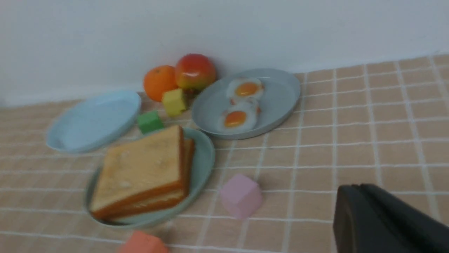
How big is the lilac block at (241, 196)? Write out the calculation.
Actual span ≈ 4.6 cm
Edge pixels: (227, 182), (255, 210)
Apparent span = sqrt((255 - 227)^2 + (210 - 182)^2) = 40 px
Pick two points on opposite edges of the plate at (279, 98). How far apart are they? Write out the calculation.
Actual span ≈ 18.3 cm
Edge pixels: (193, 121), (299, 88)
Apparent span = sqrt((299 - 193)^2 + (121 - 88)^2) = 111 px
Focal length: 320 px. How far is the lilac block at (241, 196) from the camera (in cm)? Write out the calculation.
Depth = focal length * actual span / apparent span = 320 * 4.6 / 40 = 36.8 cm
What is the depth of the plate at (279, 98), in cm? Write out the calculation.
Depth = focal length * actual span / apparent span = 320 * 18.3 / 111 = 52.8 cm
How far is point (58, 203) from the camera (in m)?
0.478
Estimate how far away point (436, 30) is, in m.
0.496
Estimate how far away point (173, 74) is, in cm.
61.2
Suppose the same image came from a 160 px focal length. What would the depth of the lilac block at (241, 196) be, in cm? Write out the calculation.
Depth = focal length * actual span / apparent span = 160 * 4.6 / 40 = 18.4 cm
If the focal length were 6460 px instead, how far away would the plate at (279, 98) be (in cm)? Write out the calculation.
Depth = focal length * actual span / apparent span = 6460 * 18.3 / 111 = 1065.0 cm
